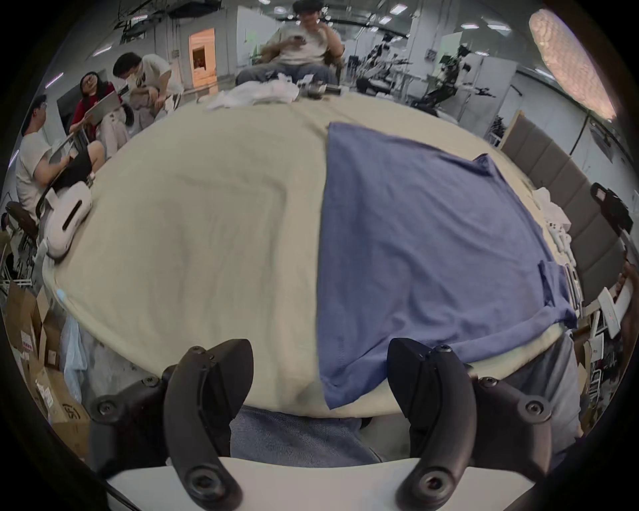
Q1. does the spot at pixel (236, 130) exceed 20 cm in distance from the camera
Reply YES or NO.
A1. YES

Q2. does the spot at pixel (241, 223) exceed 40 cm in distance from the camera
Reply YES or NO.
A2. NO

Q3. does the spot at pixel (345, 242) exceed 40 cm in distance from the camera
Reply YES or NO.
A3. NO

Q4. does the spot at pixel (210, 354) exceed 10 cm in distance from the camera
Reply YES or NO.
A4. NO

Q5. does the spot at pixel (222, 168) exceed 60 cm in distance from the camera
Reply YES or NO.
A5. NO

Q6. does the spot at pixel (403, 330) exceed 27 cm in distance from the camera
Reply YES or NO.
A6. NO

